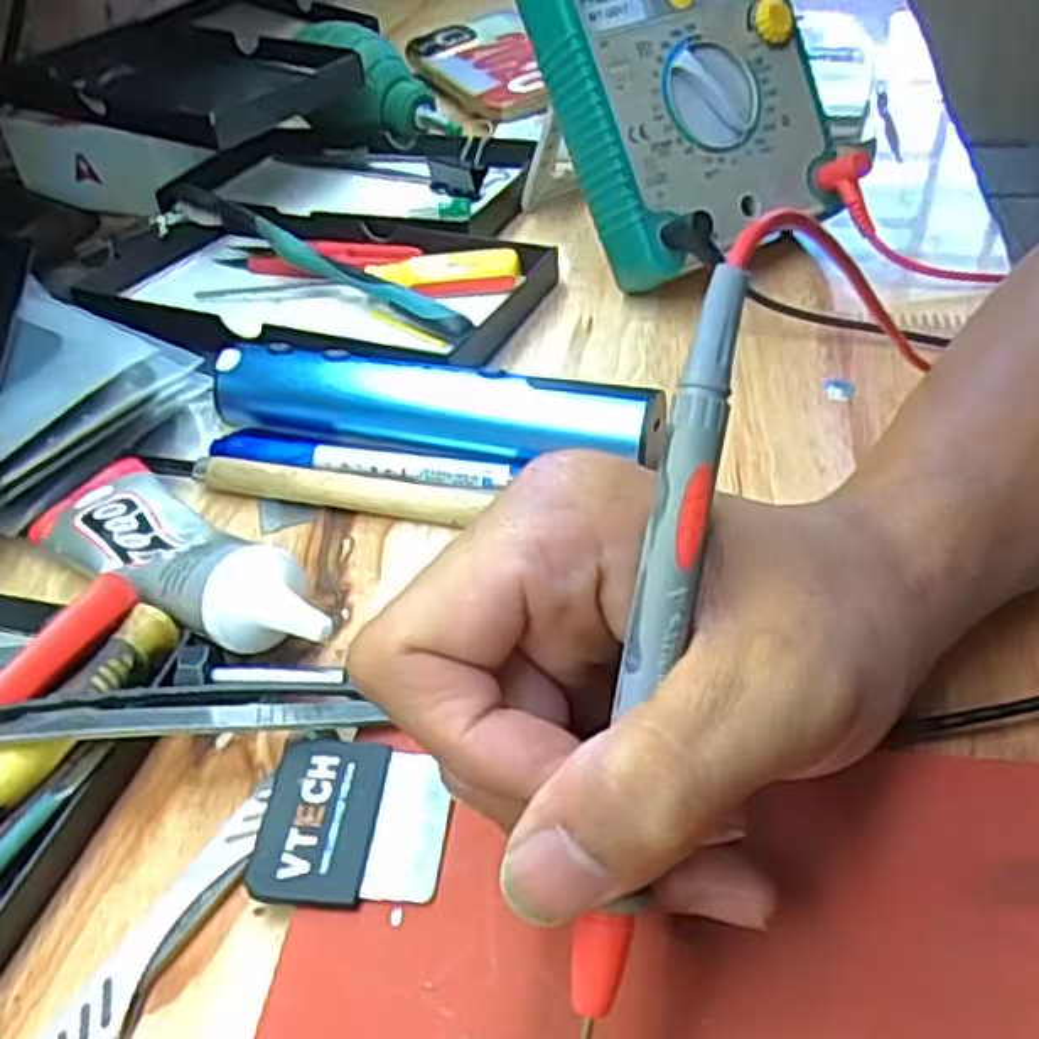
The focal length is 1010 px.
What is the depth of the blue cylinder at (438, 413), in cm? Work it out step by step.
Edges: (213, 385), (662, 433)
Real size ≈ 14.9 cm
Size in pixels = √((662 - 213)² + (433 - 385)²) = 452 px
Depth = focal length × real size / size in pixels = 1010 × 14.9 / 452 = 33.3 cm
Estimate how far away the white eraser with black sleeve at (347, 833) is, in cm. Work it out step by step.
Edges: (260, 823), (449, 823)
Real size ≈ 4.2 cm
Size in pixels = 449 - 260 = 189 px
Depth = focal length × real size / size in pixels = 1010 × 4.2 / 189 = 22.4 cm
